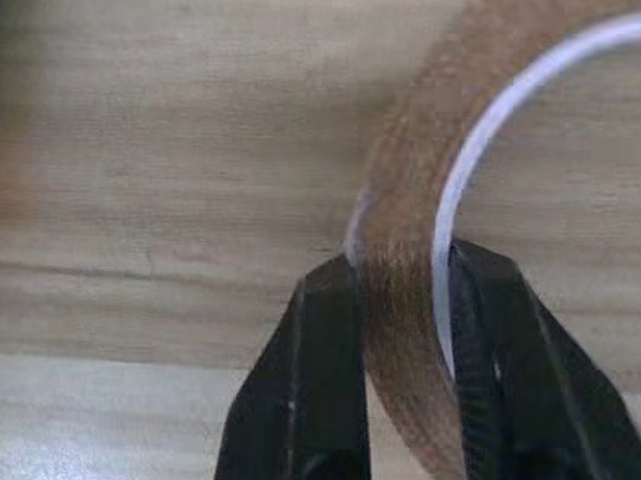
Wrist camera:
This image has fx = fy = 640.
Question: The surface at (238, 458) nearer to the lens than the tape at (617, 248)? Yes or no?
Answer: Yes.

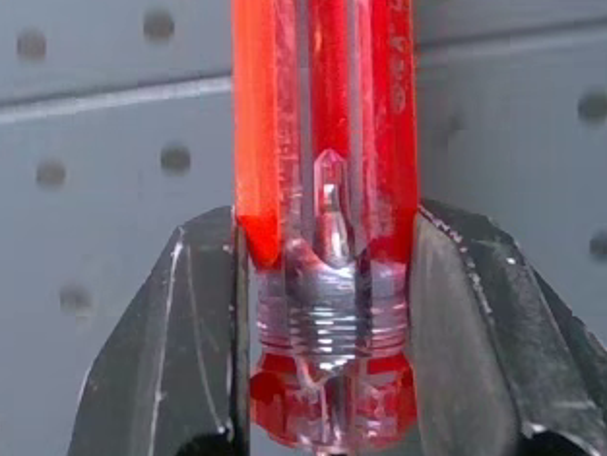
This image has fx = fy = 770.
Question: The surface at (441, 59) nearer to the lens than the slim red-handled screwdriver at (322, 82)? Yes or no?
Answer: No.

